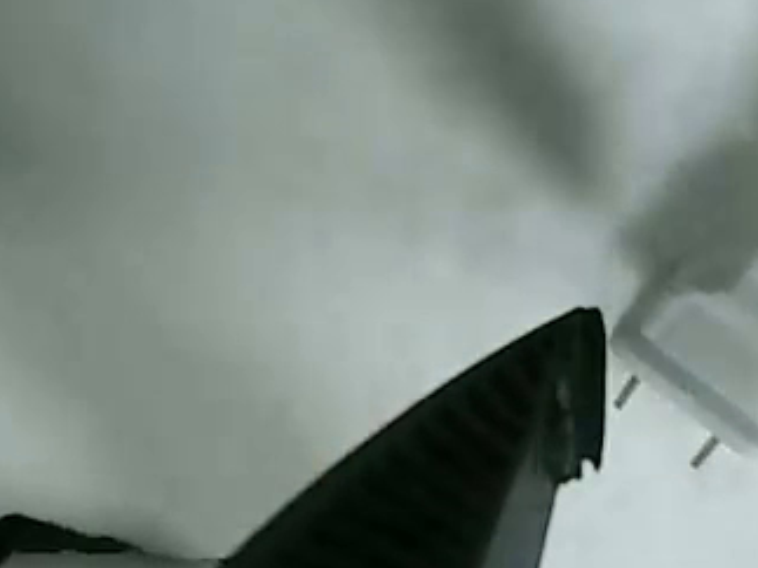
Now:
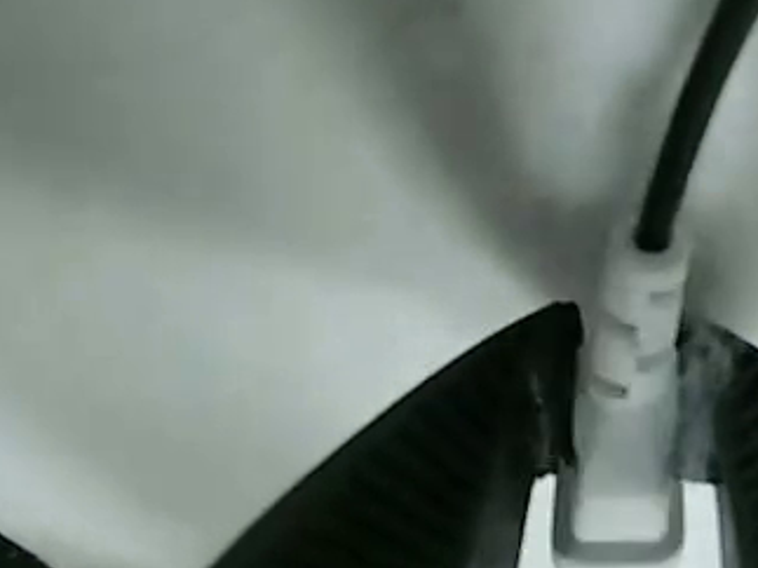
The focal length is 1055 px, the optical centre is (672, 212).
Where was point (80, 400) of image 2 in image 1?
out of view
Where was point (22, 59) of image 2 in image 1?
out of view
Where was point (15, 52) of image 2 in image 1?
out of view
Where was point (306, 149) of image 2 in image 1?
out of view
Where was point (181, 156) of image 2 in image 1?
out of view
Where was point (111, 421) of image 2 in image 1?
out of view
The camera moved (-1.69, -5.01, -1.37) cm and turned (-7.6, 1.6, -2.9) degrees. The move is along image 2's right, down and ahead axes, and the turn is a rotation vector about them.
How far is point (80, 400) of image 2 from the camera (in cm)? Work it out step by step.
Match in image 1: out of view, so can't triangulate
Estimated depth ≈ 16.2 cm
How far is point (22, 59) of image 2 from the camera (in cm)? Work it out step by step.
Match in image 1: out of view, so can't triangulate
Estimated depth ≈ 11.1 cm
